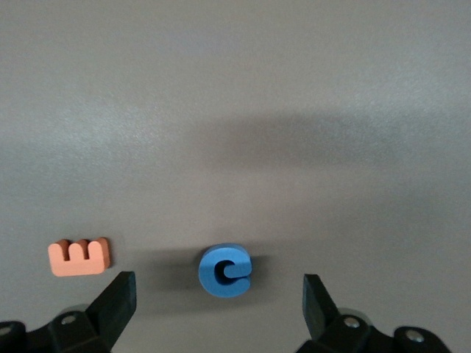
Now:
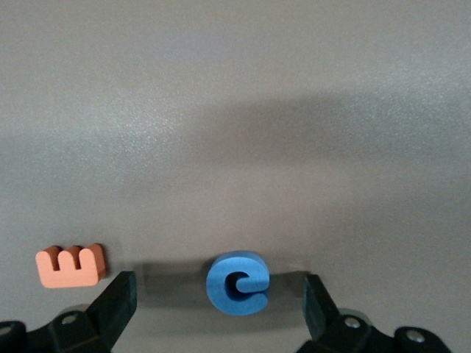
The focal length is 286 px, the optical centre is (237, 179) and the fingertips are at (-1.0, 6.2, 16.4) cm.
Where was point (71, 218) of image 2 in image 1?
[80, 215]
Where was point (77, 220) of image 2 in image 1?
[86, 217]
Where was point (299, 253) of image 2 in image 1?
[276, 245]
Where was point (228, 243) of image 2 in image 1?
[217, 236]
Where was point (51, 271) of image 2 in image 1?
[62, 261]
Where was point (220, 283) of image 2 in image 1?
[210, 270]
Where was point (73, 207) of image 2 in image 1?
[83, 206]
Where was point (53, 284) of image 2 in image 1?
[63, 273]
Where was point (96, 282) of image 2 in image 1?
[102, 271]
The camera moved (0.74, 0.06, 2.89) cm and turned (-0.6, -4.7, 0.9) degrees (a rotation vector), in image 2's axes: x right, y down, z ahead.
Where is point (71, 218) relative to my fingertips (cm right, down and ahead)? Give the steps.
Same point in image 1: (80, 215)
Lens distortion: small
With the camera's turn undone = (80, 215) rotated by (0.6, 4.7, -0.9) degrees = (110, 213)
Shift in x = 110 - 71 = 39 px
Pixels from centre = 110 - 237 = -127 px
Depth = (focal length × move right - pixels from centre × move ahead) / shift = (286 × 0.74 - (-127) × 2.89) / 39 = (211.64 - (-367.03)) / 39 = 578.67 / 39 = 14.8 cm
Right of the camera = (x - centre x) × depth / focal length = (71 - 237) × 14.8 / 286 = -8.6 cm
Down from the camera = (y - centre y) × depth / focal length = (218 - 179) × 14.8 / 286 = 2.0 cm
Offset = (right, down, depth) - fingertips = (-8.6, 2.0, 14.8) - (-1.0, 6.2, 16.4) = (-7.6, -4.2, -1.6) cm
Would closing now pinch that exact spot? no
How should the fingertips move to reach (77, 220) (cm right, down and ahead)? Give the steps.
Same point in image 1: (86, 217)
Lens distortion: small
With the camera's turn undone = (86, 217) rotated by (0.6, 4.7, -0.9) degrees = (116, 215)
Shift in x = 116 - 77 = 39 px
Pixels from centre = 116 - 237 = -121 px
Depth = (focal length × move right - pixels from centre × move ahead) / shift = (286 × 0.74 - (-121) × 2.89) / 39 = (211.64 - (-349.69)) / 39 = 561.33 / 39 = 14.4 cm
Right of the camera = (x - centre x) × depth / focal length = (77 - 237) × 14.4 / 286 = -8.1 cm
Down from the camera = (y - centre y) × depth / focal length = (220 - 179) × 14.4 / 286 = 2.1 cm
Offset = (right, down, depth) - fingertips = (-8.1, 2.1, 14.4) - (-1.0, 6.2, 16.4) = (-7.1, -4.1, -2.0) cm
Would closing now pinch that exact spot? no
